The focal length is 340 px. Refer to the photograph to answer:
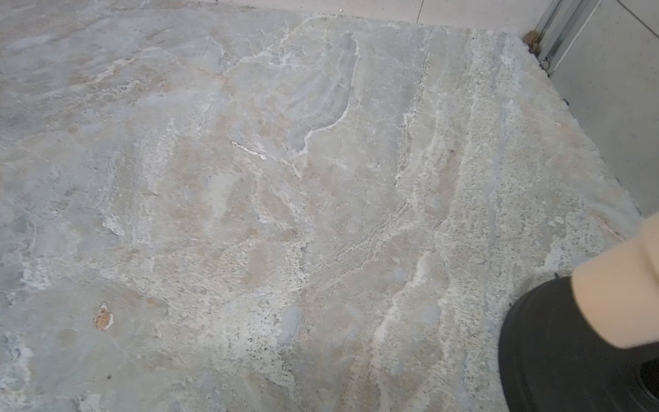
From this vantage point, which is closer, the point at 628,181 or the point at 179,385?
the point at 179,385

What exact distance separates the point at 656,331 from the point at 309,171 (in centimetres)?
18.2

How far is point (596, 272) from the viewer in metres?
0.095

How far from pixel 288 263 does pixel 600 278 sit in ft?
0.437

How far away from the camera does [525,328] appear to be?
165 millimetres

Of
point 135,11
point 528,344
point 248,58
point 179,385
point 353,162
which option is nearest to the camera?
point 179,385

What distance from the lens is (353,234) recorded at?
201 millimetres

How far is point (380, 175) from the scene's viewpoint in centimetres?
23.5

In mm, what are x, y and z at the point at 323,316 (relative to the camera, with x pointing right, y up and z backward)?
(-4, -53, -166)

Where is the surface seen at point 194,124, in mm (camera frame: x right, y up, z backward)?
(-95, 51, -242)

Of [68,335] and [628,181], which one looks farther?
[628,181]

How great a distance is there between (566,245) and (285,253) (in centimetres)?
18.1

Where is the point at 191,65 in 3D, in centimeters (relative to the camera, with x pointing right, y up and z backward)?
(-11.2, 10.3, -28.5)

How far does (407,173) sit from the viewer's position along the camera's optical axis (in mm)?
241

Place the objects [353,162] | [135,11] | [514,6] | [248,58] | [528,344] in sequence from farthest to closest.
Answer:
[514,6], [135,11], [248,58], [353,162], [528,344]

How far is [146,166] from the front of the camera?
0.696 ft

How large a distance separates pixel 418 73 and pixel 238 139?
0.179 metres

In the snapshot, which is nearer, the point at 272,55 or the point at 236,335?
the point at 236,335

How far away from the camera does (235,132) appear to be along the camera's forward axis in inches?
9.57

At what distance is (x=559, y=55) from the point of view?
0.419m

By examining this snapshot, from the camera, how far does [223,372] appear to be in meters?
0.143

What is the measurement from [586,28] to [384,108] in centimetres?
27.3

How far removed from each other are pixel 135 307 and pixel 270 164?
4.51 inches
